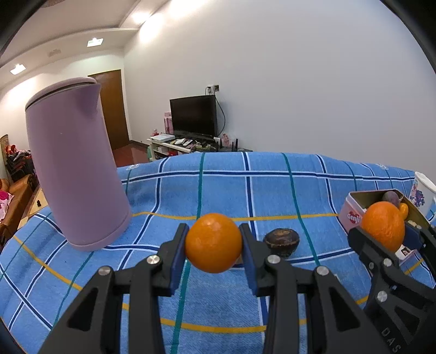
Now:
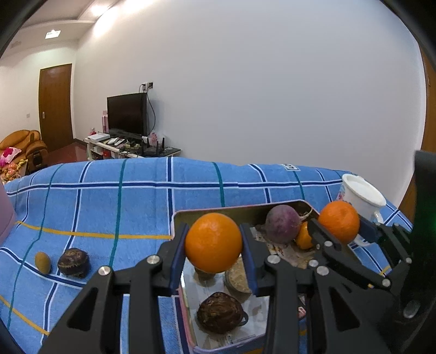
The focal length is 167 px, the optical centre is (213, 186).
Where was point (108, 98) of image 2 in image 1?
[171, 101]
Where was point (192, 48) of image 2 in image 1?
[255, 52]
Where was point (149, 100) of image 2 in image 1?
[217, 102]
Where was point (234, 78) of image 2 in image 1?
[301, 81]
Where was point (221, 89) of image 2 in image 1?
[290, 92]
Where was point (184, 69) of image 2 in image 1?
[250, 72]
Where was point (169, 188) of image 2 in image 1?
[325, 179]
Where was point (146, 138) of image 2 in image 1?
[219, 139]
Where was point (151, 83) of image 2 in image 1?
[217, 86]
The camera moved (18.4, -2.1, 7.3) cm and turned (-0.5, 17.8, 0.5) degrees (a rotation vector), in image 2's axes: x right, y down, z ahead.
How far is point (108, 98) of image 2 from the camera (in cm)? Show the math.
Same point in image 1: (171, 101)
Lens distortion: too large to triangulate
Depth ≈ 152.1 cm
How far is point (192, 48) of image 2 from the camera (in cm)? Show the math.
Same point in image 1: (255, 52)
Lens distortion: too large to triangulate
Depth ≈ 102.7 cm
